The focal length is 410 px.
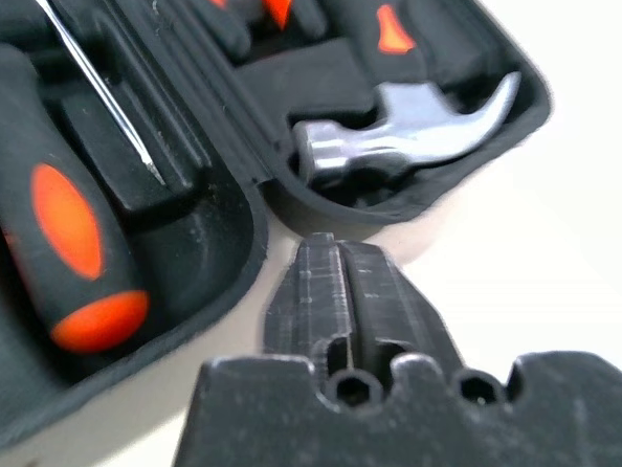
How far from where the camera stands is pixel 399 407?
4.6 cm

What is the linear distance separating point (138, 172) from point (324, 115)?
0.064m

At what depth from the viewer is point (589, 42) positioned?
244mm

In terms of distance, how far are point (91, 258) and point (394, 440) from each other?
0.083 metres

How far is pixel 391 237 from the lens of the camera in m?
0.143

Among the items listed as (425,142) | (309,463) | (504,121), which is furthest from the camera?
(504,121)

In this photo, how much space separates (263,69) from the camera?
14.1cm

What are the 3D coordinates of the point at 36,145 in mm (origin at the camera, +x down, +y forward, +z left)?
(-23, 108, 72)

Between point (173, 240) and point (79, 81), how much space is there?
2.37 inches

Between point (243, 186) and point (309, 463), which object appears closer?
point (309, 463)

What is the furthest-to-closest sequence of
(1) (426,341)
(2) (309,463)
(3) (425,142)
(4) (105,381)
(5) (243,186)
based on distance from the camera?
1. (3) (425,142)
2. (5) (243,186)
3. (4) (105,381)
4. (1) (426,341)
5. (2) (309,463)

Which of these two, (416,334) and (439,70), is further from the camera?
(439,70)

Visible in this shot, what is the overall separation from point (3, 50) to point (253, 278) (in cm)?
9.9

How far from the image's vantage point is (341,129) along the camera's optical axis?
0.460 feet

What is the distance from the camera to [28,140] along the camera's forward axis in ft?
0.353

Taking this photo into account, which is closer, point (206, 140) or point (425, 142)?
point (206, 140)

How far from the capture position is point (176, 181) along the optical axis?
0.124m

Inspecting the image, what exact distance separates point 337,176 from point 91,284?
80mm

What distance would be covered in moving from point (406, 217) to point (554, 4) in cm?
21.8

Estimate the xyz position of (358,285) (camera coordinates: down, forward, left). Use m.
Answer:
(0.009, 0.075, -0.009)

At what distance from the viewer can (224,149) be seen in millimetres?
121

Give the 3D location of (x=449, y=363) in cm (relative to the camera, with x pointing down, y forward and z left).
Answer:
(1.9, 6.1, -2.1)

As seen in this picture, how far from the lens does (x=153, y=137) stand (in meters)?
0.130
